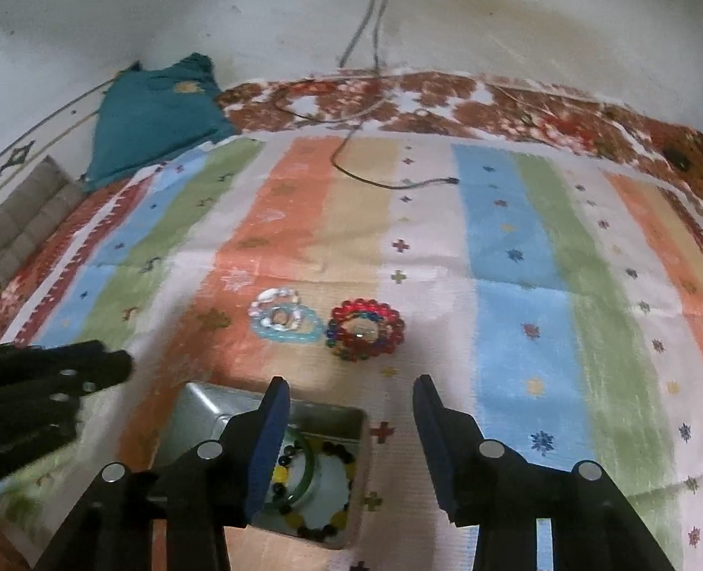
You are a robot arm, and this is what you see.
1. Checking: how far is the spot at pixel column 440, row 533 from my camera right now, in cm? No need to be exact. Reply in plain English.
Looking through the camera, the spot at pixel column 440, row 533 is about 19cm away.
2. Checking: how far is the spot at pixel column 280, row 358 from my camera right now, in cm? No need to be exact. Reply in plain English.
Looking through the camera, the spot at pixel column 280, row 358 is about 31cm away.
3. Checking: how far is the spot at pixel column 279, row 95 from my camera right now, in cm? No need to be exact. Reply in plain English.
Looking through the camera, the spot at pixel column 279, row 95 is about 85cm away.
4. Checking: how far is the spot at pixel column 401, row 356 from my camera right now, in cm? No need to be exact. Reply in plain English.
Looking through the camera, the spot at pixel column 401, row 356 is about 30cm away.
